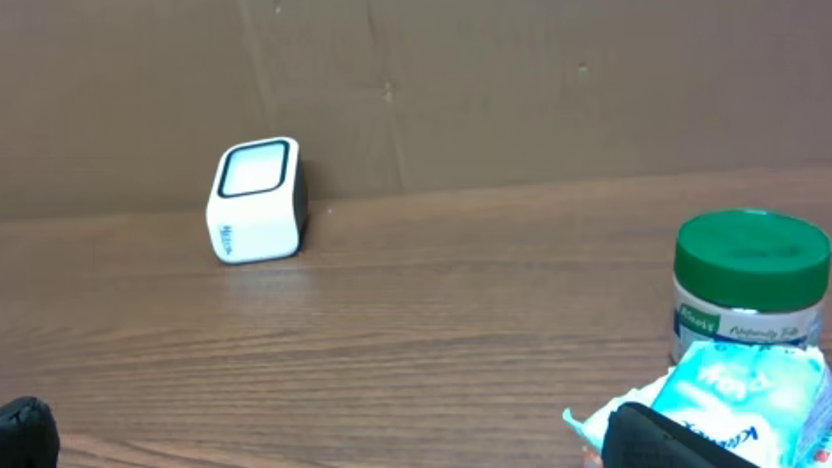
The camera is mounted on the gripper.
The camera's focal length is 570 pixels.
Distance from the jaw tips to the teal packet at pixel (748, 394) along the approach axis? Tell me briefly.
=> 9.6 centimeters along the approach axis.
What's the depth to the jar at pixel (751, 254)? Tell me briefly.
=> 28.2 centimeters, roughly.
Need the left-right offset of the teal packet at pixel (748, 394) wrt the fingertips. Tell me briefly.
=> Close to 15.6 centimeters right.
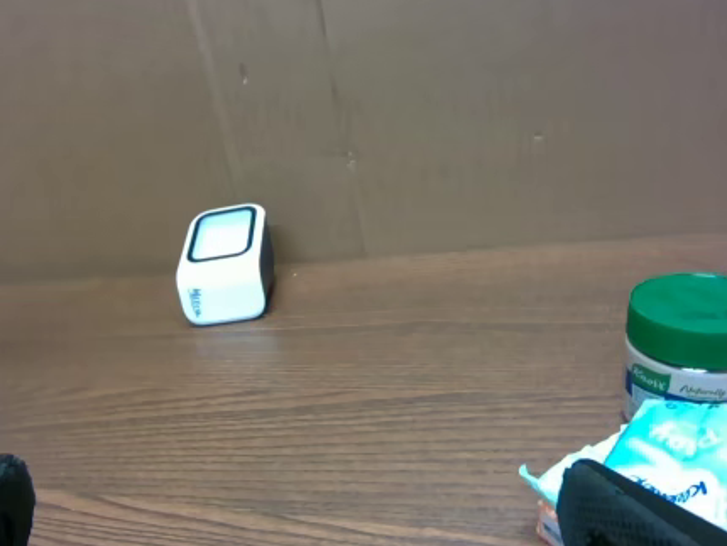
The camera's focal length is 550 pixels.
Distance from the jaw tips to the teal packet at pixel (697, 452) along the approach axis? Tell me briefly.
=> 9.6 centimeters along the approach axis.
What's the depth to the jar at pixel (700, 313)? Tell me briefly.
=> 28.4 centimeters, roughly.
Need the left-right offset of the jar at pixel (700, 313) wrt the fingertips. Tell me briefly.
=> Close to 20.8 centimeters right.
